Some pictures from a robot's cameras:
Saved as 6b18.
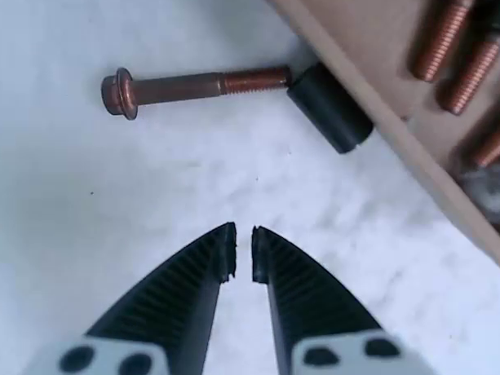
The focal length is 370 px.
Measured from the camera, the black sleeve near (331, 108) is 14 centimetres away.
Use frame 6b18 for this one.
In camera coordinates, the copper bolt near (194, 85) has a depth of 15 centimetres.
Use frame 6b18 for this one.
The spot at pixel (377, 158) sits 17 centimetres from the camera.
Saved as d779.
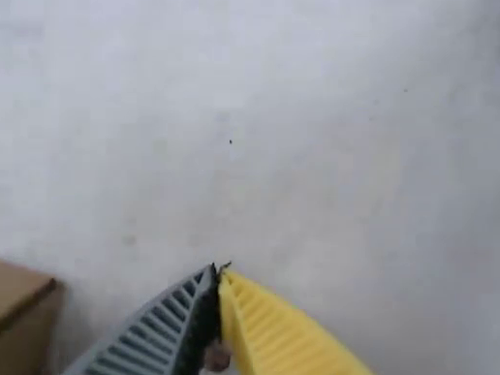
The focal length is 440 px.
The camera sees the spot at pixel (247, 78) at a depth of 13 centimetres.
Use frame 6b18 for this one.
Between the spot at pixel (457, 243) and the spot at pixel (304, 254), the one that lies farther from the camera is the spot at pixel (457, 243).
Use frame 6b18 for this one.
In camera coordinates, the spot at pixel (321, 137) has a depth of 16 centimetres.
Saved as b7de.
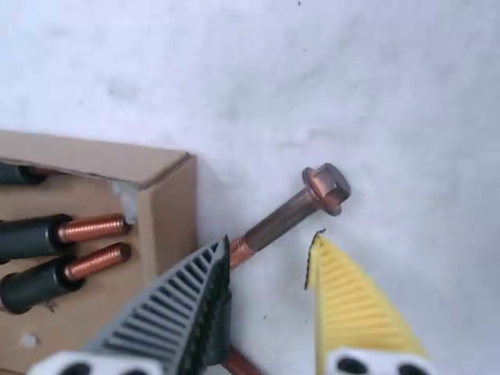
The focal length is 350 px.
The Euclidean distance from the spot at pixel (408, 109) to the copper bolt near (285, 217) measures 7 centimetres.
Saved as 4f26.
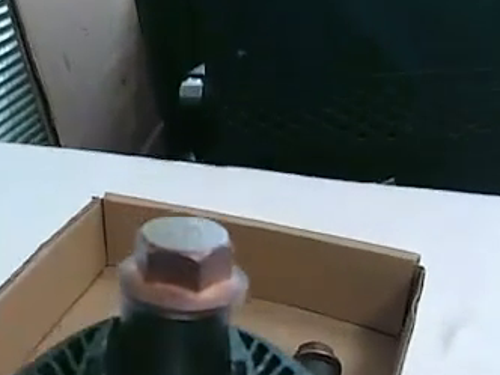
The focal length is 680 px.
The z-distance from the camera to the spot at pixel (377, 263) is 31 centimetres.
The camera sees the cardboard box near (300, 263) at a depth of 32 centimetres.
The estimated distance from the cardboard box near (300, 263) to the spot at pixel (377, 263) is 4 centimetres.
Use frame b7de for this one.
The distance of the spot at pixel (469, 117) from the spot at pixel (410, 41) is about 4 centimetres.
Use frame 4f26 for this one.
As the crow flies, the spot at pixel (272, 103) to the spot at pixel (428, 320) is 47 centimetres.
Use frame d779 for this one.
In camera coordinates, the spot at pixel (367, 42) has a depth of 13 centimetres.
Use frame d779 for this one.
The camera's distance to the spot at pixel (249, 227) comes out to 15 centimetres.
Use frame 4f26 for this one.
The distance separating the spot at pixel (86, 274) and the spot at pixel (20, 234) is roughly 10 centimetres.
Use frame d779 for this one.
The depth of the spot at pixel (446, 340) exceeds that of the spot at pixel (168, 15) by 4 centimetres.
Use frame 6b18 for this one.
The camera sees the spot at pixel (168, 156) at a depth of 17 centimetres.
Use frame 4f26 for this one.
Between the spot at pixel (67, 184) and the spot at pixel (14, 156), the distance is 7 centimetres.
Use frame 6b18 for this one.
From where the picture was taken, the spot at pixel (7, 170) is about 17 centimetres away.
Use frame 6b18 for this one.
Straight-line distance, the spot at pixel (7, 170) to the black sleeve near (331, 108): 15 centimetres.
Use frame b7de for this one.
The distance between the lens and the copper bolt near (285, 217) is 16 centimetres.
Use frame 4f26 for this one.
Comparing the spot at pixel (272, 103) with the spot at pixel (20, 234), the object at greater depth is the spot at pixel (272, 103).
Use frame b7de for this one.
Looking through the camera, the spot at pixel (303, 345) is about 20 centimetres away.
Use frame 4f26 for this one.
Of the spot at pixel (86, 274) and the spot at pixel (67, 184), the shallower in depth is the spot at pixel (86, 274).
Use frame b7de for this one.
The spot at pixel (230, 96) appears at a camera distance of 14 centimetres.
